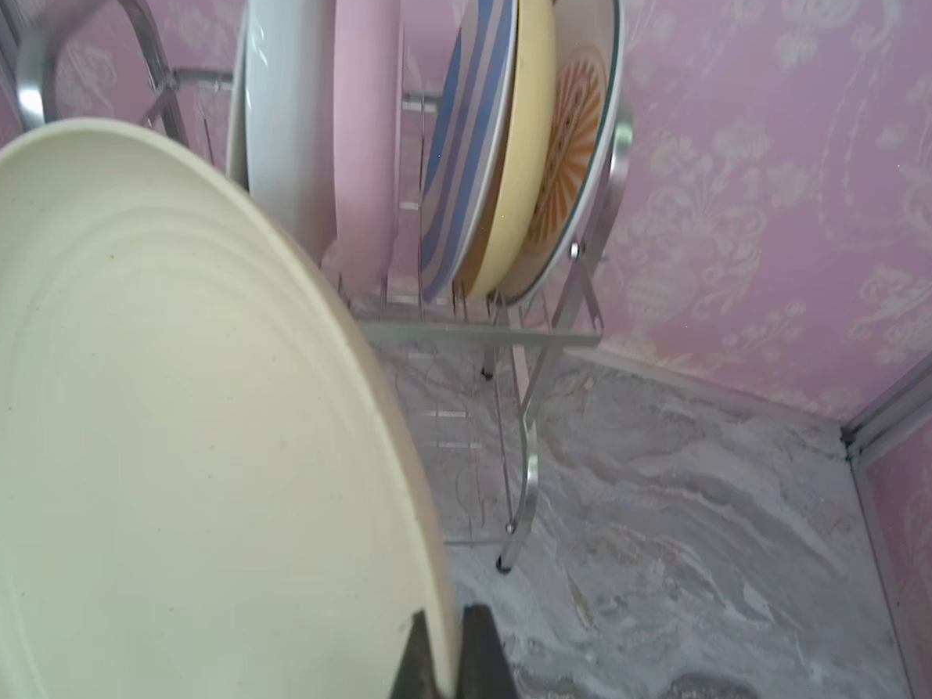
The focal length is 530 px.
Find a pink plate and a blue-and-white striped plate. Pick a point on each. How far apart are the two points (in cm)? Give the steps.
Pink plate: at (367, 16), depth ≈ 24.0 cm
Blue-and-white striped plate: at (487, 103), depth ≈ 26.2 cm
Difference in the image plane ≈ 6.3 cm
Depth difference = 26.2 - 24.0 = 2.2 cm
Straight-line distance = sqrt(difference in the image plane^2 + depth difference^2) = sqrt(6.3^2 + 2.2^2) = 6.7 cm
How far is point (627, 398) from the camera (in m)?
0.70
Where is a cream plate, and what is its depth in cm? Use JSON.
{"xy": [174, 550], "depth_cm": 14.2}
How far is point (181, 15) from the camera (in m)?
0.60
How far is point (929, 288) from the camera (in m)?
0.57
